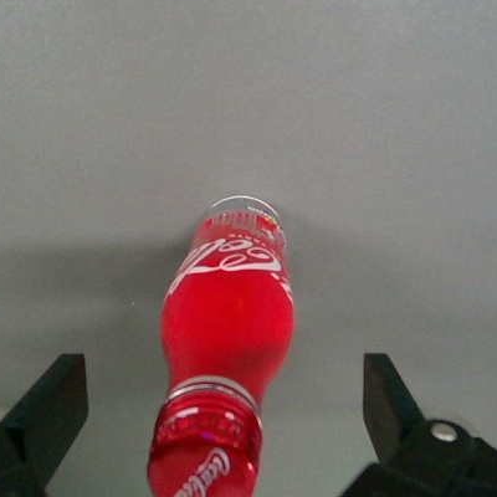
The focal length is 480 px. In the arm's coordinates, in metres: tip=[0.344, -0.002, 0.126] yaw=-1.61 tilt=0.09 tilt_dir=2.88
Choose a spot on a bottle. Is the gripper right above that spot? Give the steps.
Bottle: at (227, 303)
Where the gripper would land: (238, 238)
Error right in the image: about 0.003 m
Error up in the image: about 0.020 m (measured parallel to the ground, though from here the point appears below the landing spot)
Image right, in the arm's axes = (cos(yaw), sin(yaw)) = (cos(-1.61), sin(-1.61)) = (-0.039, -0.999)
Image up, in the arm's axes = (-sin(yaw), cos(yaw)) = (0.999, -0.039)
Move = error right * image right + error up * image up = 0.003 * (-0.039, -0.999) + 0.020 * (0.999, -0.039) = (0.020, -0.004) m
Goal = tip + move = (0.344, -0.002) + (0.020, -0.004) = (0.364, -0.006) m
Length of the move = sqrt(0.020^2 + (-0.004)^2) = 0.02040 m
Lined up (within 0.02 m)? 0.02040 >= 0.02, so no
